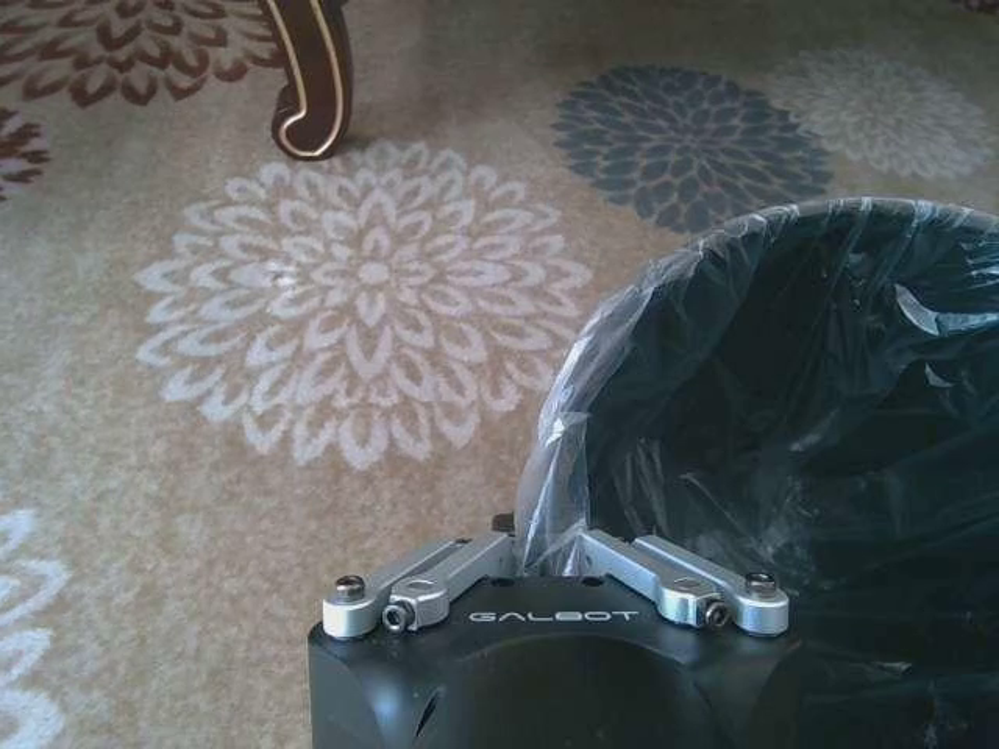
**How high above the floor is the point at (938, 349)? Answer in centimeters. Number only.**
32.6

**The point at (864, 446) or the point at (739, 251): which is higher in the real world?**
point at (739, 251)

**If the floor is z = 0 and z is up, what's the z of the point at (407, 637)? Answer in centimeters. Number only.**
35.3

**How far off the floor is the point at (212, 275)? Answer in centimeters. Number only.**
0.0

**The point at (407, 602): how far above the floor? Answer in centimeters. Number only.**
35.4

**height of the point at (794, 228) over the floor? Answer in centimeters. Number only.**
36.0

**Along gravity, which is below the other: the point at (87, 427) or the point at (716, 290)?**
point at (87, 427)

